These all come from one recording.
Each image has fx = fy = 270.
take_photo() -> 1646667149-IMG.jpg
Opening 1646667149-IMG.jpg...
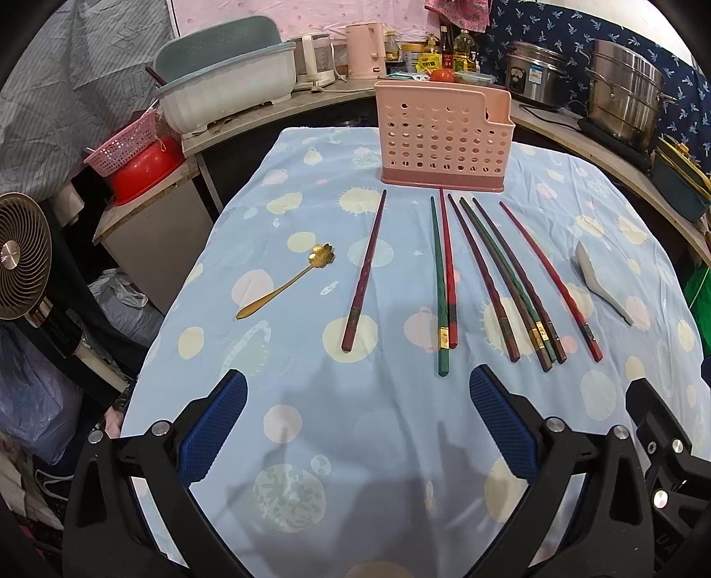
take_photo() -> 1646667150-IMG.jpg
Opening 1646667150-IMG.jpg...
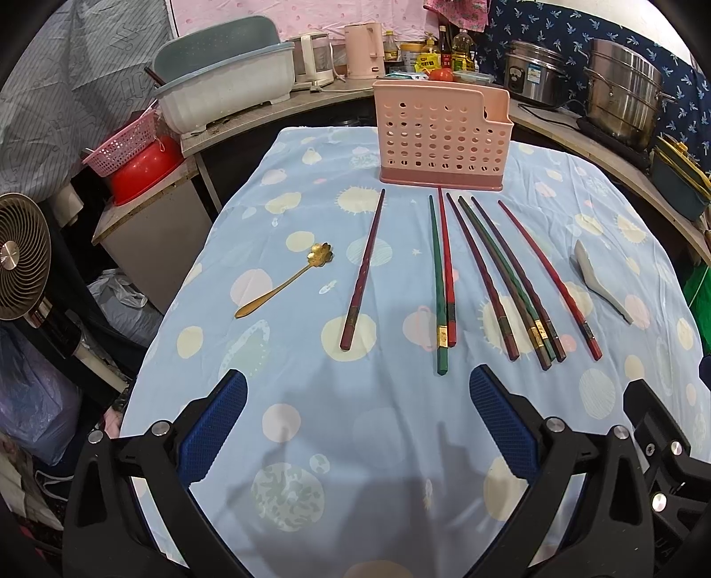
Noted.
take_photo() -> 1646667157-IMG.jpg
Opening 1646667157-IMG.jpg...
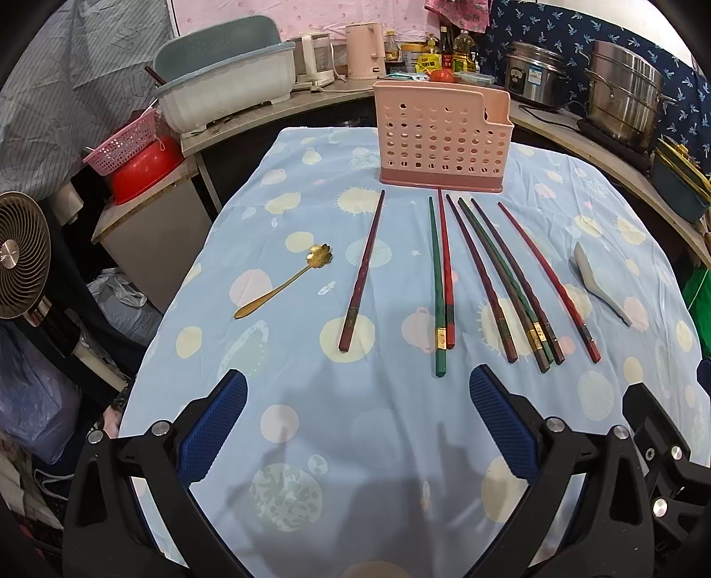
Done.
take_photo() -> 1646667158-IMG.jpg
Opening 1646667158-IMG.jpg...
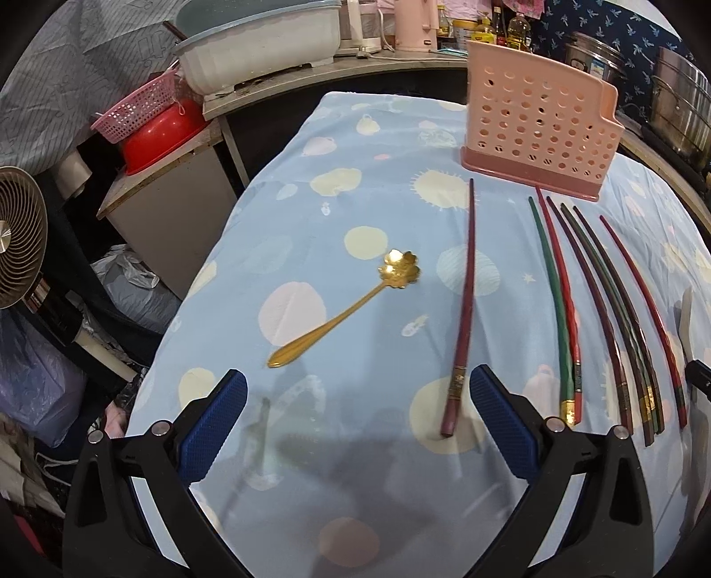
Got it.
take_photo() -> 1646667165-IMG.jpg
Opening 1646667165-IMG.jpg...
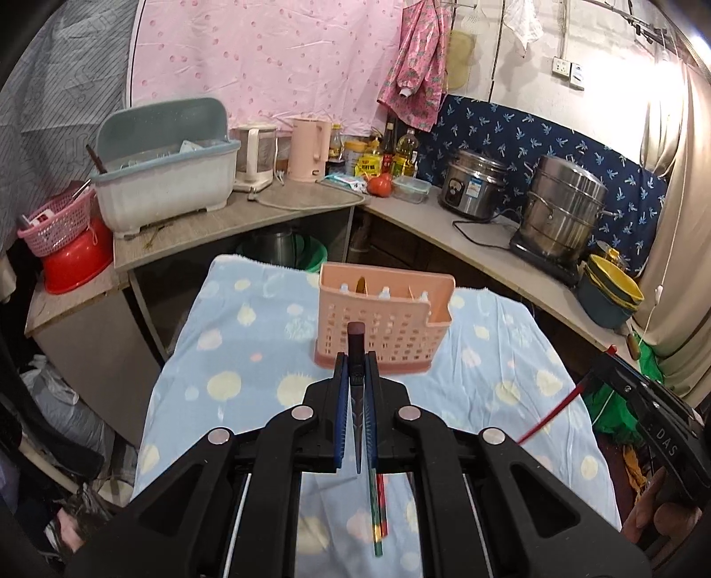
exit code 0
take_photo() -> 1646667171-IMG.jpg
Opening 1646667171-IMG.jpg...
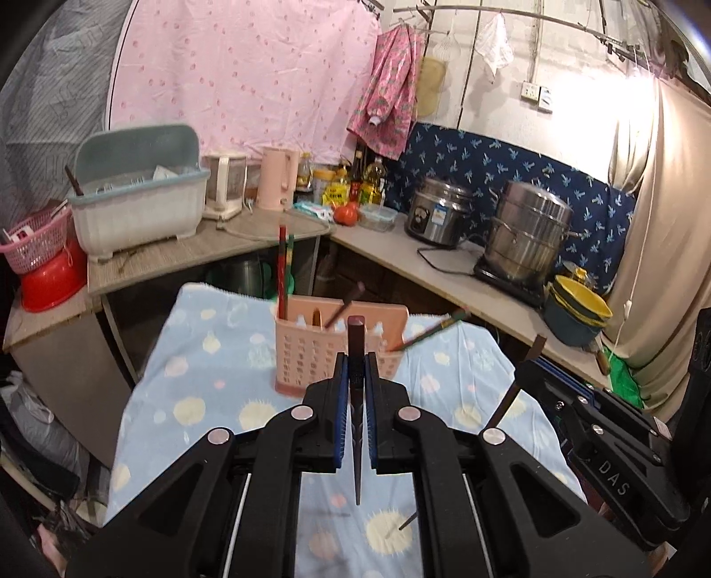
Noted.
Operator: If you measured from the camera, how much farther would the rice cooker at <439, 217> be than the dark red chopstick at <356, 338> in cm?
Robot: 89.9 cm
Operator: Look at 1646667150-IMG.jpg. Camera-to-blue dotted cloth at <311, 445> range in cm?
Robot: 16.4 cm
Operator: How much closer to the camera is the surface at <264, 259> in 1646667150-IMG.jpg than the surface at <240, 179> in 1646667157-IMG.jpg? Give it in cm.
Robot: 38.2 cm
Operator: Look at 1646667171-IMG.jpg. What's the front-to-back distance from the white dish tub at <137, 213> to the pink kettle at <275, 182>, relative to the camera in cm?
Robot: 45.0 cm
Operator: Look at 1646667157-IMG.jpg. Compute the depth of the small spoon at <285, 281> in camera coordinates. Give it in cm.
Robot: 26.9 cm
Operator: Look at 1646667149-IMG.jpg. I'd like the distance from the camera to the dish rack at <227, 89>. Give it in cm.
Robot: 51.3 cm
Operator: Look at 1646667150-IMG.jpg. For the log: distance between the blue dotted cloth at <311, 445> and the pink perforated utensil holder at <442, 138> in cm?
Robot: 36.1 cm
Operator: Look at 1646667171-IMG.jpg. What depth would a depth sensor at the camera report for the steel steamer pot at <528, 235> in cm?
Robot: 73.1 cm
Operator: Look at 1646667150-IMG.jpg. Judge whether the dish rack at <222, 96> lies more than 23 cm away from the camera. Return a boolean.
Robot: true
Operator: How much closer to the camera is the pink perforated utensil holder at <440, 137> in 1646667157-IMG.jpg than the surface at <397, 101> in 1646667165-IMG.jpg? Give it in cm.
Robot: 77.4 cm
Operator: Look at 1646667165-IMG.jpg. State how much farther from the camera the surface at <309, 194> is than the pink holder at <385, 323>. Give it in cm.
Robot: 50.3 cm
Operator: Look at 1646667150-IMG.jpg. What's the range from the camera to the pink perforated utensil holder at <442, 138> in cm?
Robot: 30.3 cm
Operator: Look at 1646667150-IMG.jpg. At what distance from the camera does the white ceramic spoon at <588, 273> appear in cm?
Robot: 21.9 cm
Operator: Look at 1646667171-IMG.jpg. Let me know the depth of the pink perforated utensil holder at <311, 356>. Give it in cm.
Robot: 35.8 cm
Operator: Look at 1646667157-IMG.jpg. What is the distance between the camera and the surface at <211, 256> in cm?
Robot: 30.6 cm
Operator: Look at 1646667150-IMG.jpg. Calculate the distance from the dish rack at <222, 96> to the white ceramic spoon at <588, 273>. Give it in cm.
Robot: 83.4 cm
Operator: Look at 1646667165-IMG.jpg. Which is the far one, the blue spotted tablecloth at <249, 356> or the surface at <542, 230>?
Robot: the surface at <542, 230>
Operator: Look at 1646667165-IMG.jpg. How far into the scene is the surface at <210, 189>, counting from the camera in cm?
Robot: 60.5 cm
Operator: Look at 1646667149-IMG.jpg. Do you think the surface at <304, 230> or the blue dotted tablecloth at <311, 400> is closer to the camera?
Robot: the blue dotted tablecloth at <311, 400>
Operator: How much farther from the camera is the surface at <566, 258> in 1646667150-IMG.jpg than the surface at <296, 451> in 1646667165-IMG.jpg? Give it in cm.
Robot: 19.3 cm
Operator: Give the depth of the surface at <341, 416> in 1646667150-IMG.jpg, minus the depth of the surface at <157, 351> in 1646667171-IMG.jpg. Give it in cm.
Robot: -20.4 cm
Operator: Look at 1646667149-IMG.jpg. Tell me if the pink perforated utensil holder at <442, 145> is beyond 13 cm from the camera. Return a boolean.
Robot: true
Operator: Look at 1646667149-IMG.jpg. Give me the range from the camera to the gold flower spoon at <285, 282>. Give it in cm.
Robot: 26.8 cm
